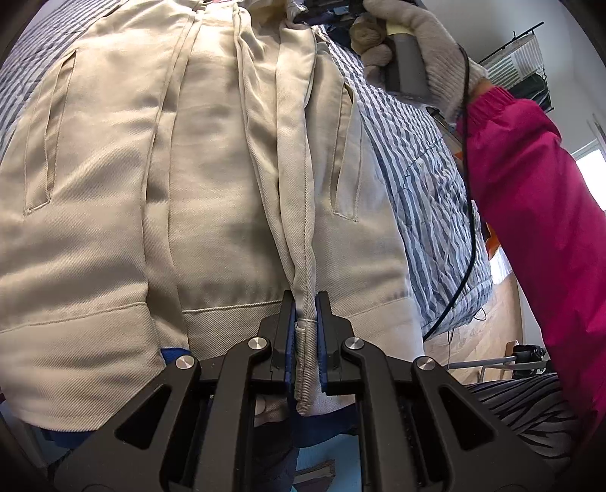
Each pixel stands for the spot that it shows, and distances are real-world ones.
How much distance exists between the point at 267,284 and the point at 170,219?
66 millimetres

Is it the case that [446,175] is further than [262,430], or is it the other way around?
[446,175]

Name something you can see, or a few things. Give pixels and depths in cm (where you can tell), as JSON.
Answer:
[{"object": "cream jacket", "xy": [212, 178], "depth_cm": 13.3}, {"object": "pink sleeve", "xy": [538, 227]}, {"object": "black cable", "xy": [473, 234]}]

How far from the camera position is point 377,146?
26.0 centimetres

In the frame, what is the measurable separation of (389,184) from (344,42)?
0.409 metres

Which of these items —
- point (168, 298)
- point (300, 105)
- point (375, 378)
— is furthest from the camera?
point (300, 105)

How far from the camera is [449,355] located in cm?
76.9

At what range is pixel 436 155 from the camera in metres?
0.386

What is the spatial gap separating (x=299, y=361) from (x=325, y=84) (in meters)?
0.230

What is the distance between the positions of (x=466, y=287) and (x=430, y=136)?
1.068 feet

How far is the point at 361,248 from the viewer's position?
0.163 meters

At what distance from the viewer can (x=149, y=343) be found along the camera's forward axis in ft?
0.235

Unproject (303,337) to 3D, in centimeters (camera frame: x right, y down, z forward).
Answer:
(0.0, 4.8, 10.6)

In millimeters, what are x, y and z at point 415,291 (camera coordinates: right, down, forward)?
(112, 54, 211)

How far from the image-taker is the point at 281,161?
0.142 m

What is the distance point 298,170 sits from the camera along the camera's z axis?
13.8cm

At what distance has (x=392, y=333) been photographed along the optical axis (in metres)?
0.152

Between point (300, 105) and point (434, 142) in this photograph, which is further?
point (434, 142)
